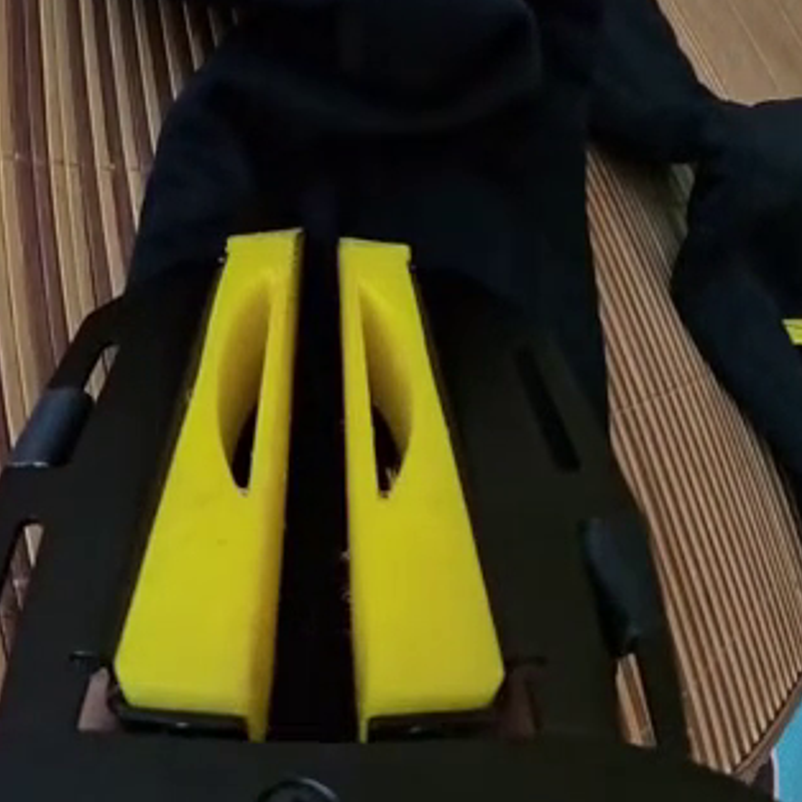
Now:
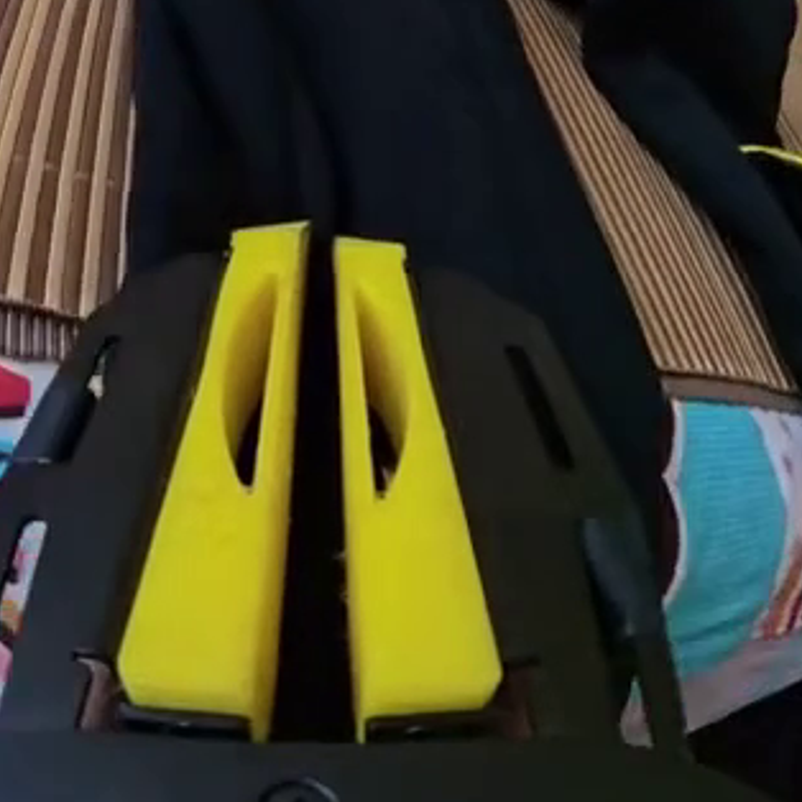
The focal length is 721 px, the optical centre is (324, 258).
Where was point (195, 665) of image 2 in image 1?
on the gripper
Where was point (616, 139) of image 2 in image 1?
[715, 398]
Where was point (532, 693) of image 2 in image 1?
on the gripper
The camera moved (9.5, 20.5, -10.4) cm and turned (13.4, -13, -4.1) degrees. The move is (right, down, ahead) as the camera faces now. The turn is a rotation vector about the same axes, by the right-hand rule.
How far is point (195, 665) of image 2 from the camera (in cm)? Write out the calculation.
Same point in image 1: it moves with the camera, so can't triangulate
Depth ≈ 6.2 cm
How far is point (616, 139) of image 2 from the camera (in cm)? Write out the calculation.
Same point in image 1: (715, 398)
Lens distortion: too large to triangulate
Depth ≈ 34.0 cm
